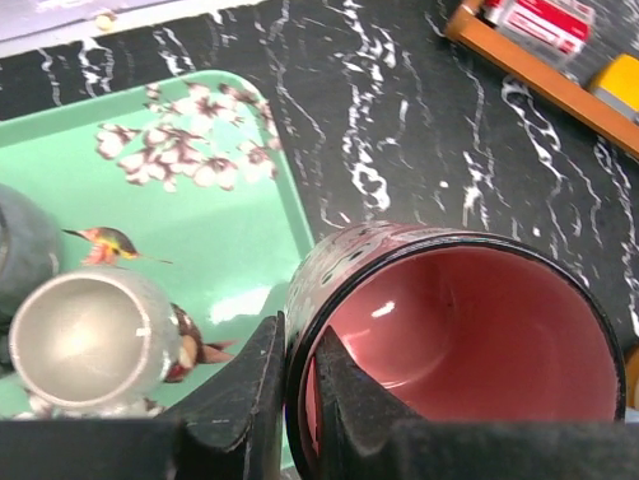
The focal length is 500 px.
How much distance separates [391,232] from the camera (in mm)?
145

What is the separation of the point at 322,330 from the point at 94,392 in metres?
0.249

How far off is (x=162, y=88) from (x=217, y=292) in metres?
0.164

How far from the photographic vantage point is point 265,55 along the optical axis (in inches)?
16.72

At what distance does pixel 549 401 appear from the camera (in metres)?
0.142

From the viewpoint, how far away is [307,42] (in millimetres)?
432

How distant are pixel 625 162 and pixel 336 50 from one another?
0.909 feet

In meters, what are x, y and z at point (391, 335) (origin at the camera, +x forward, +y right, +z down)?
(0.189, 0.027, 0.036)

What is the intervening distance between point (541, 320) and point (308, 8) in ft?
1.233

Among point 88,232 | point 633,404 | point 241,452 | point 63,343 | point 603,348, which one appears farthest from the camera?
point 633,404

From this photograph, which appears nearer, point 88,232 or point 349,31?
point 88,232

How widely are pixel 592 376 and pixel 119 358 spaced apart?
0.322m

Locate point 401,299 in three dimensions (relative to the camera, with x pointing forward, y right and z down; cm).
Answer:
(18.7, 3.1, 2.2)

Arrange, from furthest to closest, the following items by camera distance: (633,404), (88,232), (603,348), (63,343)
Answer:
1. (633,404)
2. (88,232)
3. (63,343)
4. (603,348)

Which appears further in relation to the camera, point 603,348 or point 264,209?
point 264,209

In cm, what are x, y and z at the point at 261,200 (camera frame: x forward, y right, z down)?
(39.9, -4.6, -3.1)

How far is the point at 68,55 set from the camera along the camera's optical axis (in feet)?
1.315

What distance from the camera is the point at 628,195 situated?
1.481 ft

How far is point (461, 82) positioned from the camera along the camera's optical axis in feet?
1.465

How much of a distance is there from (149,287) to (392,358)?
0.620ft

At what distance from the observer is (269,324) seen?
0.135 metres

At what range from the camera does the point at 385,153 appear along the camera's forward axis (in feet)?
1.396

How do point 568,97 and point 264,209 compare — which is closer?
point 264,209
